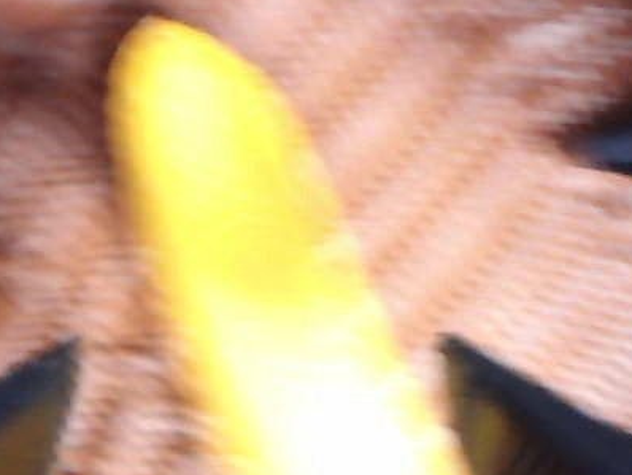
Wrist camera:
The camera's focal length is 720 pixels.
pixel column 497, row 463/the yellow chunk at pixel column 264, row 342 farther from lens: yellow chunk at pixel column 264, row 342
larger camera distance pixel column 516, row 372 or pixel column 242, row 80: pixel column 242, row 80
distance from camera to pixel column 226, row 121 (cm): 17.7
pixel column 223, row 134 camera depth (cm): 17.7
Distance (pixel column 226, row 121, the yellow chunk at pixel column 264, row 342) (cm): 5.5
